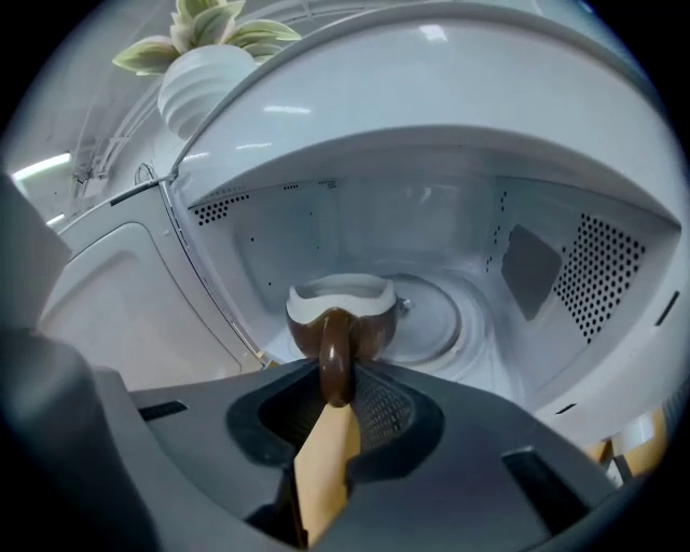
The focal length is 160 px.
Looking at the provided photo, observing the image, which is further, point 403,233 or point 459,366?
point 403,233

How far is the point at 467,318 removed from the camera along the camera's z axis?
0.594ft

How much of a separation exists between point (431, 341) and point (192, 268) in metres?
0.253

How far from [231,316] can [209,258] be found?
65 mm

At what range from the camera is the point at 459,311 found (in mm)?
195

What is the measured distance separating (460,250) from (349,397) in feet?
1.011

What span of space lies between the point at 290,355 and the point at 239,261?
0.119m

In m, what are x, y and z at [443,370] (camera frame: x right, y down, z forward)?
(0.102, 0.092, 0.136)

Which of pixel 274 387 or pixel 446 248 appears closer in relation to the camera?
pixel 274 387

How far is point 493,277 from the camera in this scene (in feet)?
0.607

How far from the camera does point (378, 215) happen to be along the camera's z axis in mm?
304

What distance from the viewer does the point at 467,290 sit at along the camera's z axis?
0.730ft

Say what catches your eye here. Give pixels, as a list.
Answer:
- open microwave (561, 271)
- brown cup (343, 307)

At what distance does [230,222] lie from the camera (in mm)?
131

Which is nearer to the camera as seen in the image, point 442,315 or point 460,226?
point 442,315

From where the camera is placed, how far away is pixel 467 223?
24.0 centimetres

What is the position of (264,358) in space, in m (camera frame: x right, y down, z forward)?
(-0.101, 0.104, 0.189)

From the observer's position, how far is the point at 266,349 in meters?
0.185
